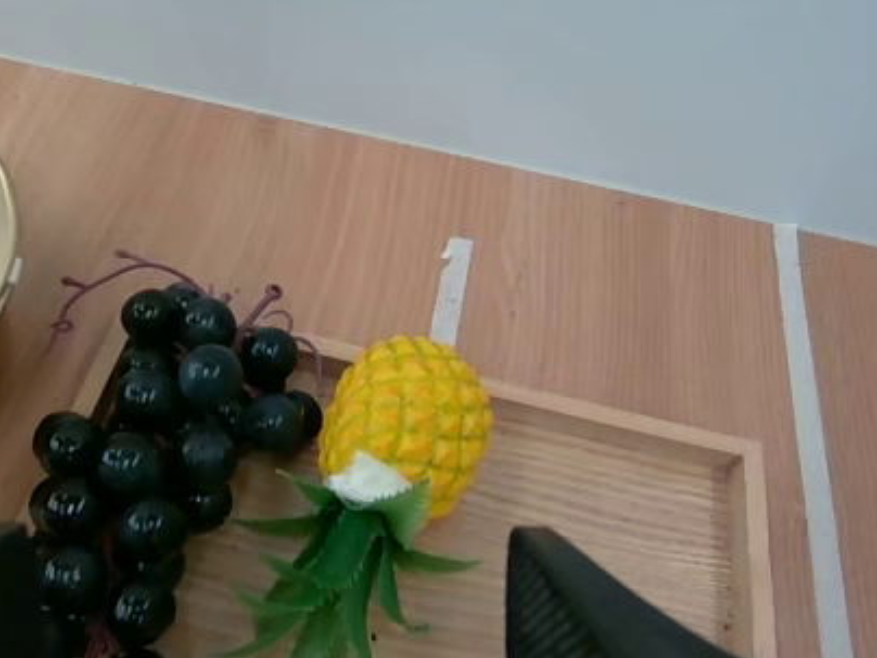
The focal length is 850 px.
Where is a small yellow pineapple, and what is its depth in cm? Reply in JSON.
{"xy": [409, 405], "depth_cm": 27.3}
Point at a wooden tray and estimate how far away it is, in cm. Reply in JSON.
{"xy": [658, 500], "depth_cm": 32.6}
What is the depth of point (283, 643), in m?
0.283
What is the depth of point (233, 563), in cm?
29.8
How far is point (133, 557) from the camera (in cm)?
25.1
